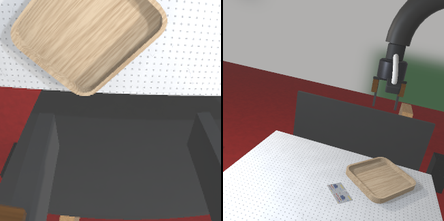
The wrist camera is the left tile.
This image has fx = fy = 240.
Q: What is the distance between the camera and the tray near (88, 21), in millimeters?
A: Approximately 359 millimeters
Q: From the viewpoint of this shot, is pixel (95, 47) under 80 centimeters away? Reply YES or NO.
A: YES
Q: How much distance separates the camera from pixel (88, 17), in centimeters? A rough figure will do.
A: Approximately 35 centimeters
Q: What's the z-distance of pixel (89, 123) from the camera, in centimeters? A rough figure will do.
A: Approximately 74 centimeters
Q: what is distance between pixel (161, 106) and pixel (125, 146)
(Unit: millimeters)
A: Approximately 230 millimeters
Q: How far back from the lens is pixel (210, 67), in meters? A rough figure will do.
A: Approximately 0.41 meters
